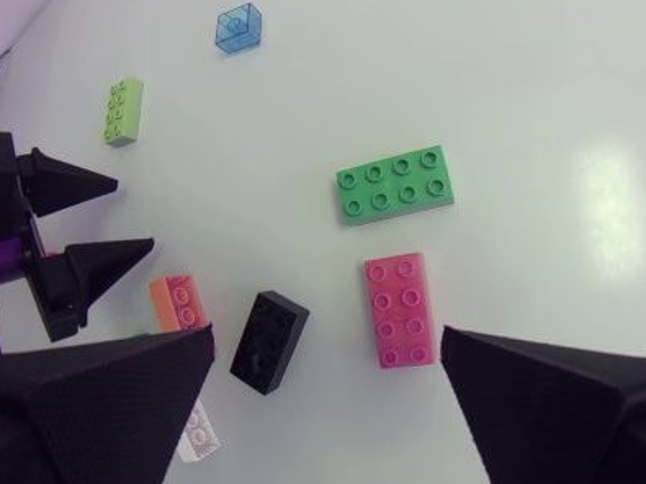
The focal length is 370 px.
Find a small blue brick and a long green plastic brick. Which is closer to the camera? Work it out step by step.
Small blue brick: pixel (239, 23), depth ≈ 24.6 cm
Long green plastic brick: pixel (391, 187), depth ≈ 20.3 cm
Depths: 20.3 < 24.6
Closer to the camera: long green plastic brick
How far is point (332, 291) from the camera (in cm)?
23.4
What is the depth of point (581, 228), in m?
0.181
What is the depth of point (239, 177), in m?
0.262
